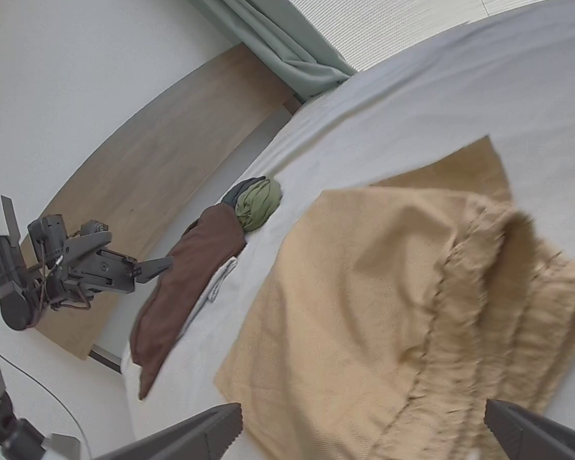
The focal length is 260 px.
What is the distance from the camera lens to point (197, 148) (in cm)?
109.6

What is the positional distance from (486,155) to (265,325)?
8.61 inches

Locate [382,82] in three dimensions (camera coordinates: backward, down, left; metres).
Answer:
(-0.670, -0.420, -0.238)

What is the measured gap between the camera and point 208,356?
1.076 feet

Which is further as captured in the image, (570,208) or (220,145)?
(220,145)

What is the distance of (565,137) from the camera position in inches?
5.28

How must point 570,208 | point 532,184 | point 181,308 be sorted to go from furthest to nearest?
point 181,308 → point 532,184 → point 570,208

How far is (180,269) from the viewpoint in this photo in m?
0.537

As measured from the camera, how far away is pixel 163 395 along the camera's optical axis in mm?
365

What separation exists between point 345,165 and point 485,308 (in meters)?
0.338

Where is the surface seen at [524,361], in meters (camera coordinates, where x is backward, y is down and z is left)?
(-0.073, 0.054, -0.098)

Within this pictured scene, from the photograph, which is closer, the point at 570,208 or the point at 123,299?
the point at 570,208

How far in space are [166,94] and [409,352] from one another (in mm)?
1273

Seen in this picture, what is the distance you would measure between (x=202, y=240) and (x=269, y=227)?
182 millimetres

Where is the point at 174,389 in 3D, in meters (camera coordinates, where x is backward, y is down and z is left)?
(-0.345, 0.221, 0.177)

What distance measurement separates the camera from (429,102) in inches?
14.03

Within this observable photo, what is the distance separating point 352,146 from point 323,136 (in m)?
0.194

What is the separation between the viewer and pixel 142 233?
0.932m

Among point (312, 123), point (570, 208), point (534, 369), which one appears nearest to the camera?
point (534, 369)

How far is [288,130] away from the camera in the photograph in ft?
3.564

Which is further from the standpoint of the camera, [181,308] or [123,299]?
[123,299]

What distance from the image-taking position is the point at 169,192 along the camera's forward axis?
1.009 metres

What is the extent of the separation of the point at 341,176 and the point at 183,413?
0.383 metres
